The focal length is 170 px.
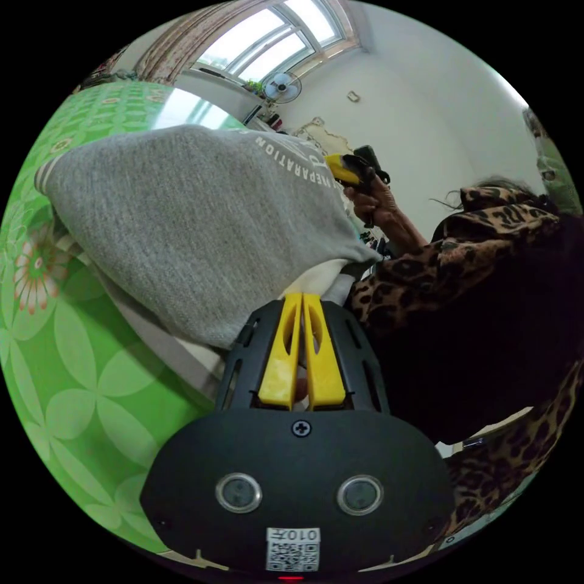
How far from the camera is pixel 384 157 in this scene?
1.83 metres

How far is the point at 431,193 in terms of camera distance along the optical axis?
187.1cm

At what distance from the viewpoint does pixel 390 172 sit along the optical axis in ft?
6.38
